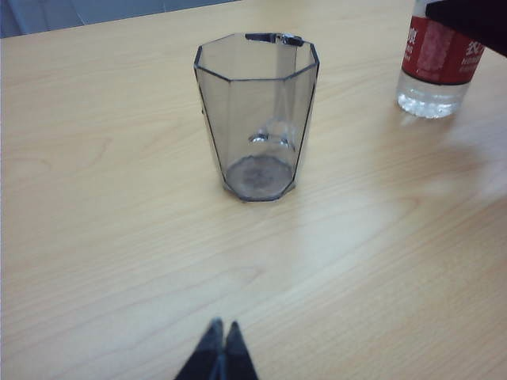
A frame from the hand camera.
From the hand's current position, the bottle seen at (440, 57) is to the right.
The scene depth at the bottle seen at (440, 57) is 32.1 centimeters.
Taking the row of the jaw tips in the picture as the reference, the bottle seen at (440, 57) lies above it.
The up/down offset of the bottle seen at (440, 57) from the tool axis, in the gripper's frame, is 2.8 centimeters up.
